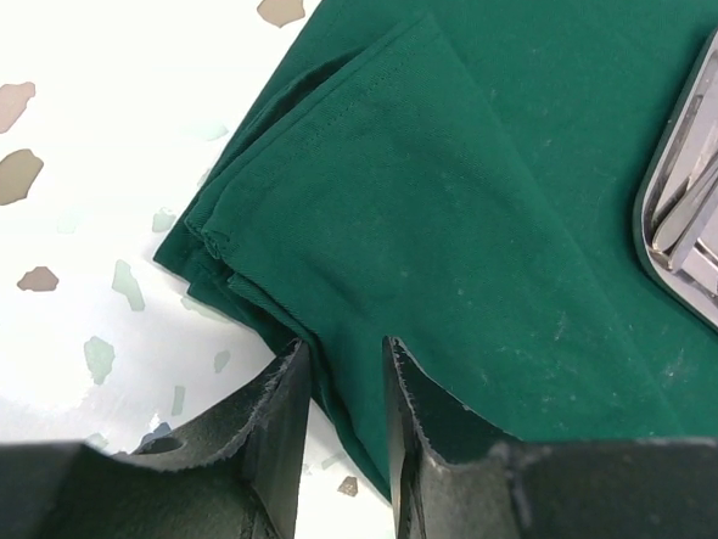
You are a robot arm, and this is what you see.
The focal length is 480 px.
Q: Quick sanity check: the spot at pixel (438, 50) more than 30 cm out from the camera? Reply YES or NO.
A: NO
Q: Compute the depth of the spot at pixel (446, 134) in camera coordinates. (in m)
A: ~0.177 m
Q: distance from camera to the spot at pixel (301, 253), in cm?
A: ~16.9 cm
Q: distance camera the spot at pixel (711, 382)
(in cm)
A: ~24.5 cm
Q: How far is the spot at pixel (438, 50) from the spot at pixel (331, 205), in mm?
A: ~72 mm
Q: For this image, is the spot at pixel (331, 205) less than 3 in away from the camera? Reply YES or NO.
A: NO
